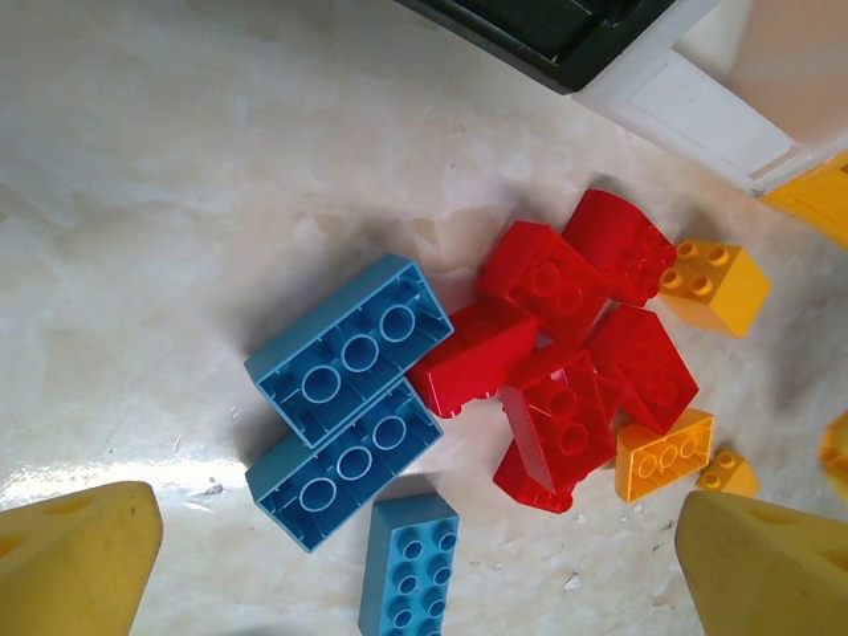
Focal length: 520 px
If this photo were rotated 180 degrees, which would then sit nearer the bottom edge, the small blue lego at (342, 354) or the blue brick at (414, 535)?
the small blue lego
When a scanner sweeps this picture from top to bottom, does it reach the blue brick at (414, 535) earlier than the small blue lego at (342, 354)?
no
